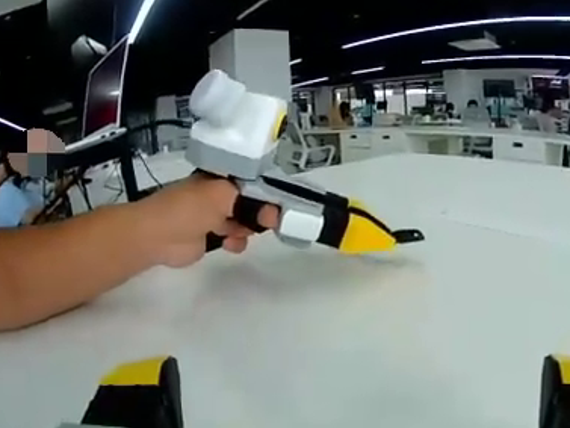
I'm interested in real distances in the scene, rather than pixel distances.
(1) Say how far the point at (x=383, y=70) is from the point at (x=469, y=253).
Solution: About 17.1 feet, straight-line.
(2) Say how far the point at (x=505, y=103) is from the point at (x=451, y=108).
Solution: About 3.0 feet, straight-line.
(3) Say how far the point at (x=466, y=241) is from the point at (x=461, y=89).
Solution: About 16.2 feet, straight-line.
